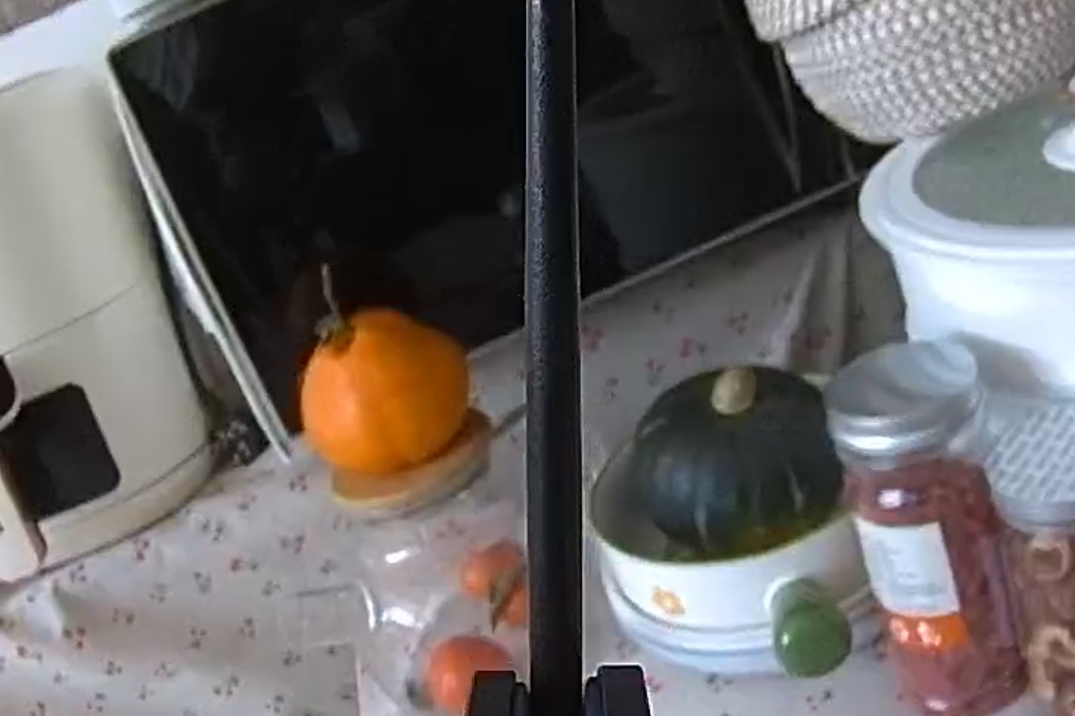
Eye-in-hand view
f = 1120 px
the squash at x=384, y=393 width across (inches): 3
the long handle at x=552, y=201 vs the microwave nearer camera: long handle
depth reading for the squash at x=384, y=393 (inches): 20
